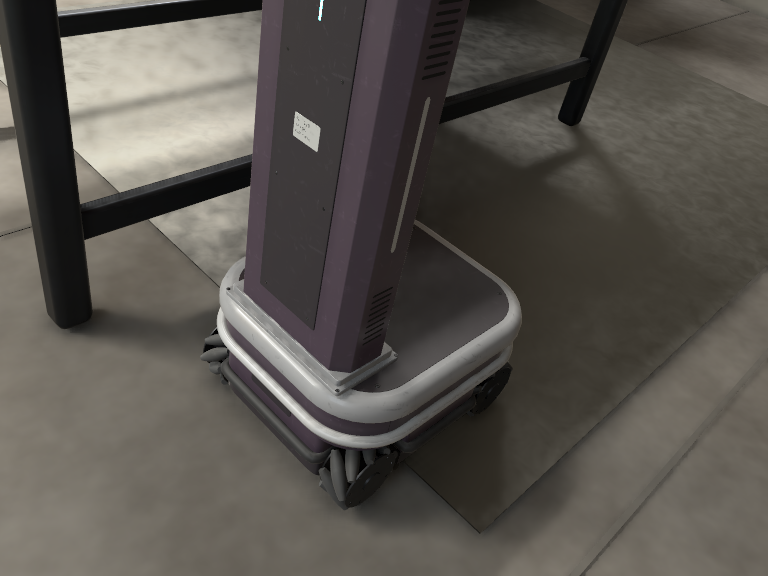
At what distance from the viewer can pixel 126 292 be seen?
141.3cm

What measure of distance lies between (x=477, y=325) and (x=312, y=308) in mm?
318

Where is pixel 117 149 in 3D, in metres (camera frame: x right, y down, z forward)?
(-0.680, -0.353, 1.788)

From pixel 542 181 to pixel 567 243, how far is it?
303 mm

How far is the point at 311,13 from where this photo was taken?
2.460 feet

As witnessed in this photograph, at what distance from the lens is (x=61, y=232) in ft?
3.825

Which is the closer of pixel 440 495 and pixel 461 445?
pixel 440 495

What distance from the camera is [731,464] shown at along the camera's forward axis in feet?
4.434

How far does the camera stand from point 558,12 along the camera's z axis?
3.364m

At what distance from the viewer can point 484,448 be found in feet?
4.148

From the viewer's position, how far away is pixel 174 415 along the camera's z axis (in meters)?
1.207

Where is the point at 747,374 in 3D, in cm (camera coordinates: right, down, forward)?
(80.9, 19.2, 156.0)

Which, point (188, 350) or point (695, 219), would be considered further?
point (695, 219)

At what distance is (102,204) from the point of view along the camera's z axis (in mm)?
1227

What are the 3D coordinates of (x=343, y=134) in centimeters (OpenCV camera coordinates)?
(-4.5, -17.2, 78.3)

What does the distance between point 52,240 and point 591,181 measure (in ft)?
5.026

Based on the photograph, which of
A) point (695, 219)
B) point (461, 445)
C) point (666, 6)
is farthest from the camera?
point (666, 6)

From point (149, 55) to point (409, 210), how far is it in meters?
1.706

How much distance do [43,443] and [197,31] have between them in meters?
1.745

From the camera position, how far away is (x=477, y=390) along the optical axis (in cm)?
124.9

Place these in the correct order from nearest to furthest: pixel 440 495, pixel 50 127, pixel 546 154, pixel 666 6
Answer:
pixel 50 127 < pixel 440 495 < pixel 546 154 < pixel 666 6

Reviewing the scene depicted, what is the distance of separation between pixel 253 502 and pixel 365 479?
0.185 m

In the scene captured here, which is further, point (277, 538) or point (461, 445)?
point (461, 445)
